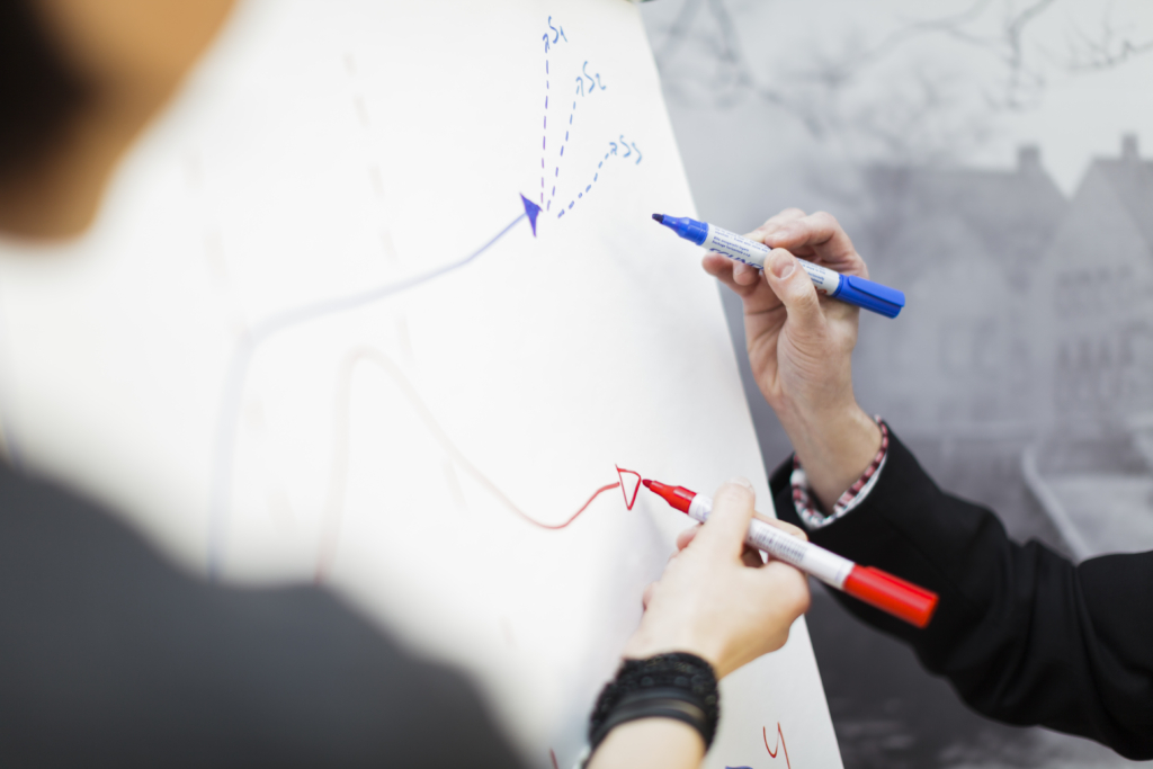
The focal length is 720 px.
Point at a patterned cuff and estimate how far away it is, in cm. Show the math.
Pixel: (847, 497)
Opposite edges: (797, 515), (887, 453)
Span in the image = sqrt((887 - 797)^2 + (515 - 453)^2) = 109 px
True span: about 7.3 cm
Distance = focal length * true span / span in the image = 720 * 7.3 / 109 = 48.2 cm
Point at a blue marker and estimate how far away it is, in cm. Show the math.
Pixel: (814, 271)
Opposite edges: (653, 215), (902, 305)
Span in the image = sqrt((902 - 653)^2 + (305 - 215)^2) = 265 px
True span: about 16.5 cm
Distance = focal length * true span / span in the image = 720 * 16.5 / 265 = 44.8 cm
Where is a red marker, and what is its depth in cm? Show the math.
Pixel: (819, 562)
Opposite edges: (643, 481), (931, 615)
Span in the image = sqrt((931 - 643)^2 + (615 - 481)^2) = 318 px
True span: about 14.6 cm
Distance = focal length * true span / span in the image = 720 * 14.6 / 318 = 33.1 cm
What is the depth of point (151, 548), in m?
0.232
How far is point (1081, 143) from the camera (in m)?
0.602
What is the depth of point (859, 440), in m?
0.474
